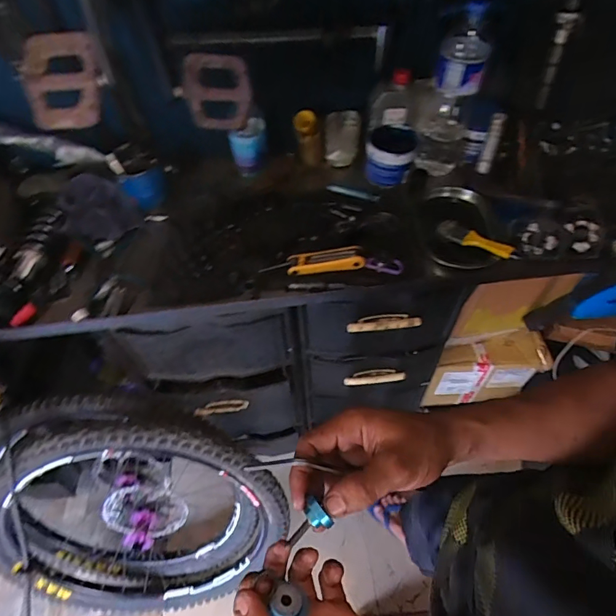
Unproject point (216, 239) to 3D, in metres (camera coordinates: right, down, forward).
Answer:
(-0.173, -0.129, 0.789)

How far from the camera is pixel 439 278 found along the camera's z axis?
72.9 centimetres

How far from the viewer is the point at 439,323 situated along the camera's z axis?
2.781ft

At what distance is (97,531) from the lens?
120.4 centimetres

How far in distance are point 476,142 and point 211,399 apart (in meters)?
0.802

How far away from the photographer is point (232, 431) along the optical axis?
120.0 cm

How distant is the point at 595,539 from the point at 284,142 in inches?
33.94

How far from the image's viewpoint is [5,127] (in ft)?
2.572

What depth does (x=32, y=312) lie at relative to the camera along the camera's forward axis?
27.42 inches

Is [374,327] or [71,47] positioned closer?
[71,47]

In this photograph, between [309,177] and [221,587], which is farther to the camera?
[221,587]

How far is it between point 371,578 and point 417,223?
979mm

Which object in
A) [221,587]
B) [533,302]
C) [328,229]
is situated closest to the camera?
[328,229]

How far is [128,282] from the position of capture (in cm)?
74.8

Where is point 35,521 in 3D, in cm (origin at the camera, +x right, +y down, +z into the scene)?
(-72.7, 57.0, 111.7)

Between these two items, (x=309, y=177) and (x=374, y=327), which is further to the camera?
(x=309, y=177)

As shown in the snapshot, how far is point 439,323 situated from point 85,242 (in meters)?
0.712

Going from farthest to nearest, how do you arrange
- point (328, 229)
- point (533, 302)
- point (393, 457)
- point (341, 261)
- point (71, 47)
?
point (533, 302) > point (328, 229) > point (341, 261) > point (71, 47) > point (393, 457)

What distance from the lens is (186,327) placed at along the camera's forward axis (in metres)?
0.742

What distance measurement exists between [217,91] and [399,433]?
546 mm

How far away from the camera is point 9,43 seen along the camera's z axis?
703 mm

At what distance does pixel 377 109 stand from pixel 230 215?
0.375 meters

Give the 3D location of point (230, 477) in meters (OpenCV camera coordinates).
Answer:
(-0.170, 0.373, 0.919)
